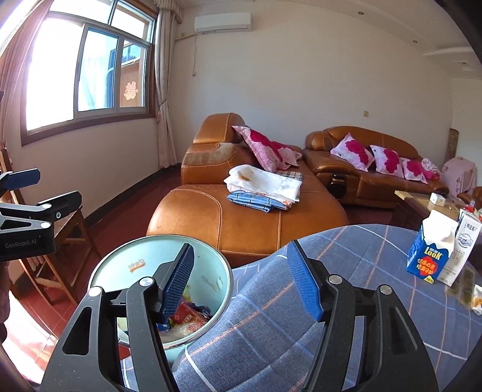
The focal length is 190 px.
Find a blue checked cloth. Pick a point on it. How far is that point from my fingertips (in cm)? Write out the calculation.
Where the fingertips would meet: pixel (240, 249), depth ≈ 12.9 cm
Blue checked cloth: pixel (263, 203), depth ≈ 84.3 cm
Ahead = object depth − fingertip depth = 84.3 − 12.9 = 71.4 cm
Right of the fingertips ≈ 11.4 cm
Down from the fingertips ≈ -1.1 cm
Total distance = √(ahead² + right² + down²) = √(71.4² + 11.4² + (-1.1)²) = 72.3 cm
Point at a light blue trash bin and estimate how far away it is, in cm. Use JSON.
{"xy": [138, 259], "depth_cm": 30.0}
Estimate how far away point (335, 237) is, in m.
0.293
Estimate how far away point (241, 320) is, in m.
0.160
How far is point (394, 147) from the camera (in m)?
1.837
